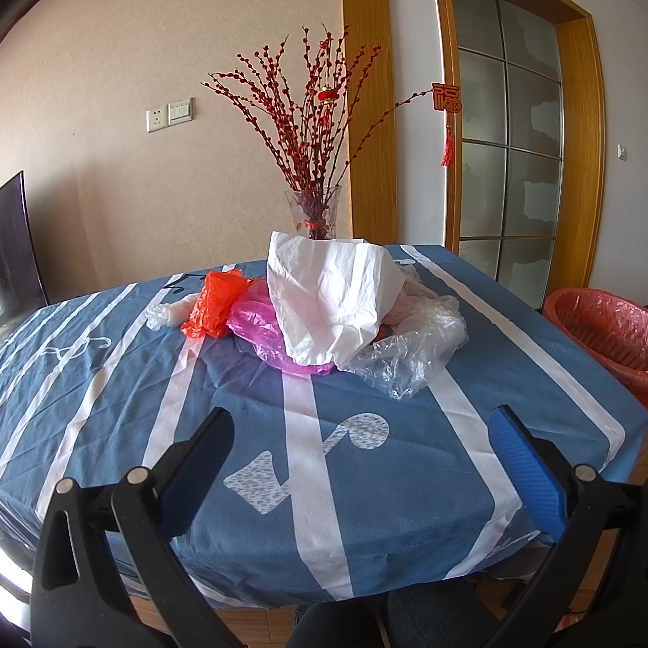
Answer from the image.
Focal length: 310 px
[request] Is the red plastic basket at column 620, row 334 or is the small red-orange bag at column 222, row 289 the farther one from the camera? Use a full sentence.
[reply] Between the red plastic basket at column 620, row 334 and the small red-orange bag at column 222, row 289, the greater distance from the camera belongs to the red plastic basket.
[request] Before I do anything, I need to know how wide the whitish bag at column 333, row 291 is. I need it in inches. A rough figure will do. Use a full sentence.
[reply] The span of the whitish bag at column 333, row 291 from edge to edge is 4 in.
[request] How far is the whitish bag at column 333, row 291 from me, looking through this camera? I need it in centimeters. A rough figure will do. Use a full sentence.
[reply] The whitish bag at column 333, row 291 is at a depth of 29 cm.
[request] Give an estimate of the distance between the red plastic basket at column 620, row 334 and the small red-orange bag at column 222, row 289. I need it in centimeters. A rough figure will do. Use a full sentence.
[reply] From the red plastic basket at column 620, row 334 to the small red-orange bag at column 222, row 289 it is 69 cm.
